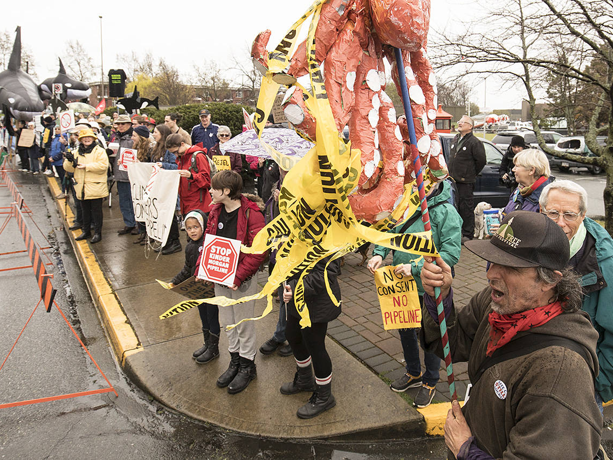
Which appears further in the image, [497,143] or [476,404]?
[497,143]

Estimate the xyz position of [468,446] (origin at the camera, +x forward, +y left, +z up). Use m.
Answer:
(1.84, -0.66, -0.88)

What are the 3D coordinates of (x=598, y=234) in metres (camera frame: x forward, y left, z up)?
(2.65, -1.71, -0.03)

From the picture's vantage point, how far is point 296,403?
12.6 feet

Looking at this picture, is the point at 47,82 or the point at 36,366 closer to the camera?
the point at 36,366

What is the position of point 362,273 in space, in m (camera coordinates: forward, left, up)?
(7.07, -0.87, -0.67)

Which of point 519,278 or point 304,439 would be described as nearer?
point 519,278

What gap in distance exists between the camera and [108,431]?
146 inches

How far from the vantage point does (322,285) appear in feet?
11.4

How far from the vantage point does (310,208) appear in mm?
1810

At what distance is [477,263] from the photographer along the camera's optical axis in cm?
745

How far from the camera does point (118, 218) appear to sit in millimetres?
10516

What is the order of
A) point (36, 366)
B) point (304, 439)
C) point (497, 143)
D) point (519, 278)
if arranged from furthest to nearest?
1. point (497, 143)
2. point (36, 366)
3. point (304, 439)
4. point (519, 278)

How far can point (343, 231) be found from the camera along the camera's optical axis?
1811mm

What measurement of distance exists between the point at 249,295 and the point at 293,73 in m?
2.65

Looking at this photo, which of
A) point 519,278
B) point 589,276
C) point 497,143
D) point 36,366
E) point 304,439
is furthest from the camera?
point 497,143

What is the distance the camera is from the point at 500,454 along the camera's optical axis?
1.74 m

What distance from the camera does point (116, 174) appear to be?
347 inches

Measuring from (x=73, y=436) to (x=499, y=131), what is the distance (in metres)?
27.0

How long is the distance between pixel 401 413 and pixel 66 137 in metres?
11.6

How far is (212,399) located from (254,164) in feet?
14.5

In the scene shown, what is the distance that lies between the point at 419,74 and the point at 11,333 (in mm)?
5576

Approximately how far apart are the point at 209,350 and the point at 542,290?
11.5 ft
